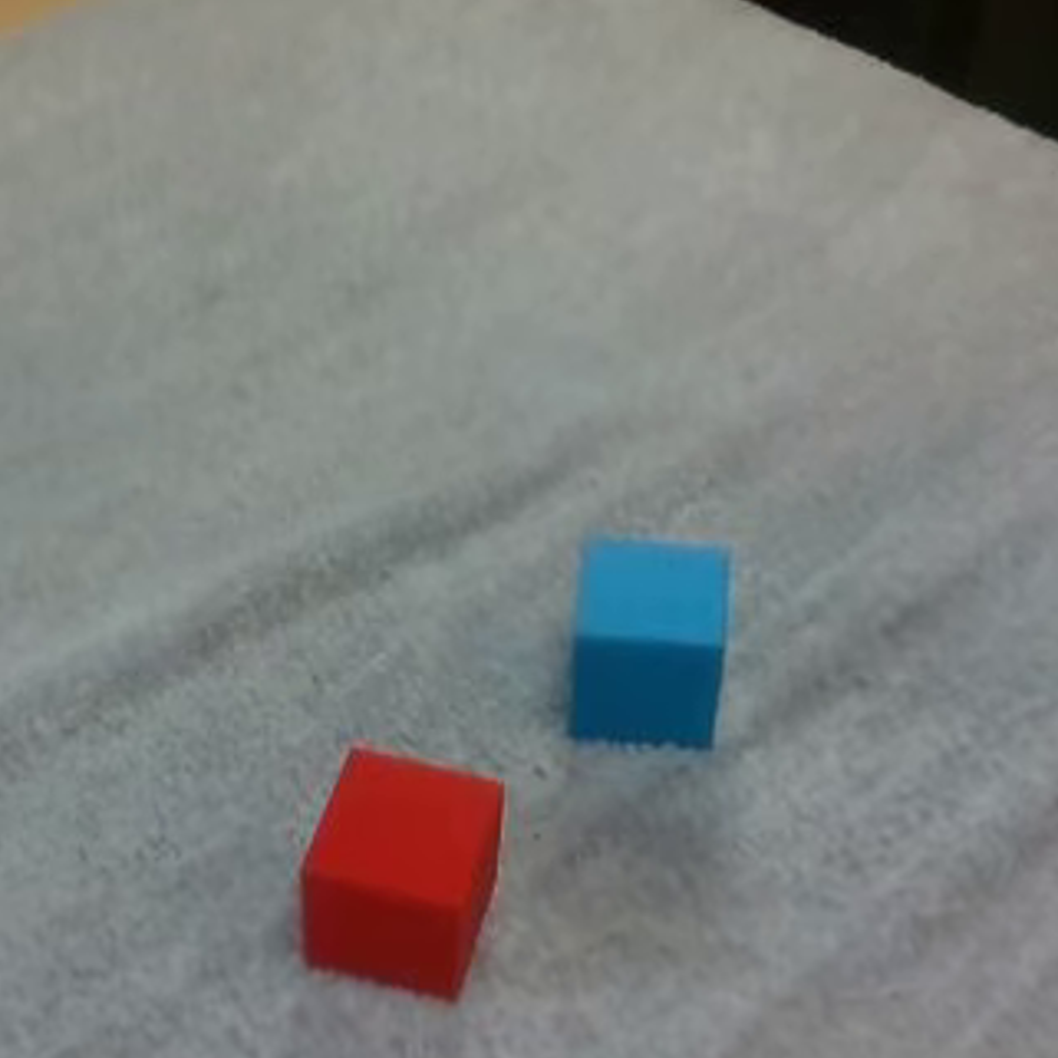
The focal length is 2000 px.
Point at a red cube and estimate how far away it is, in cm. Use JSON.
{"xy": [400, 871], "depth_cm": 45.3}
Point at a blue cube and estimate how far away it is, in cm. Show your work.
Pixel: (654, 644)
Opposite edges: (642, 742), (657, 542)
Size in the image = √((657 − 642)² + (742 − 542)²) = 201 px
Real size ≈ 5.3 cm
Distance from the camera = focal length × real size ÷ size in the image = 2000 × 5.3 ÷ 201 = 52.7 cm
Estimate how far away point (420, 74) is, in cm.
78.0
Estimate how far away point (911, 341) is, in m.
0.648
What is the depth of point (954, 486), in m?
0.594
